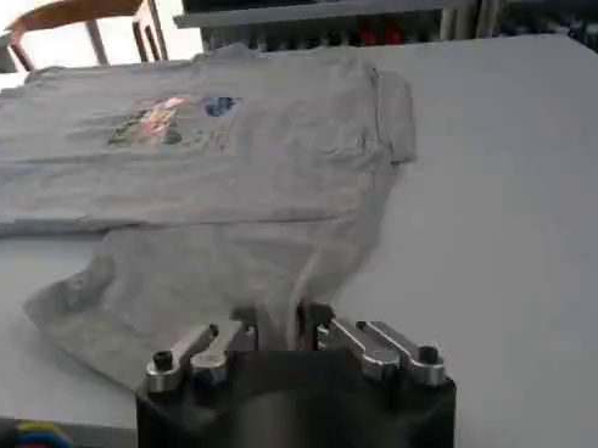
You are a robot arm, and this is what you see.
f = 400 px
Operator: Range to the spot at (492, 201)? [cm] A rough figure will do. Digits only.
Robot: 28
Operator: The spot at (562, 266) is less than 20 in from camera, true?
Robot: Yes
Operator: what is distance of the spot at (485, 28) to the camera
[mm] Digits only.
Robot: 1194
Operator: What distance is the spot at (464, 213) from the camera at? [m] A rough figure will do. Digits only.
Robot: 0.27
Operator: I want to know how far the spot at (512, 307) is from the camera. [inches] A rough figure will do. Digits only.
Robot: 9
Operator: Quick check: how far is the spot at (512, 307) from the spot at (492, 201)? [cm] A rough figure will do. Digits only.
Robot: 9
